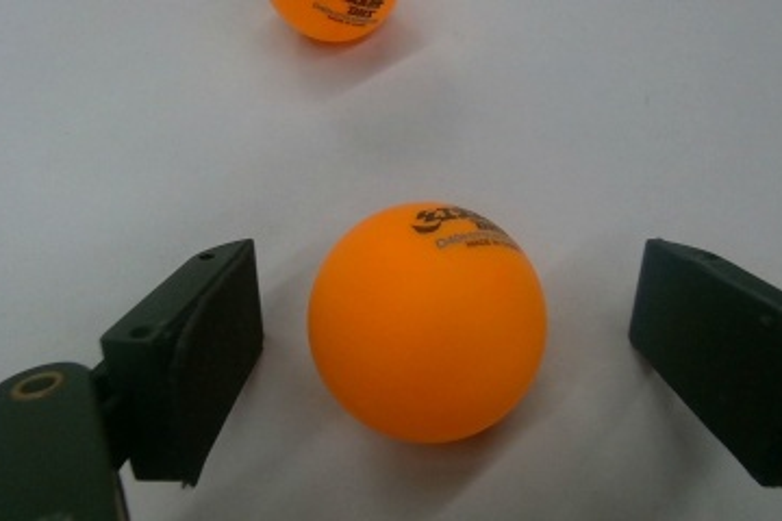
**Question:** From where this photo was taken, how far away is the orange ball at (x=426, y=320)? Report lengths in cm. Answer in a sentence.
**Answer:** The distance from the camera to the orange ball at (x=426, y=320) is 6.6 cm.

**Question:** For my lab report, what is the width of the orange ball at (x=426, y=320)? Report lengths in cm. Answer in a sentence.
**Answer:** The width of the orange ball at (x=426, y=320) is 3.7 cm.

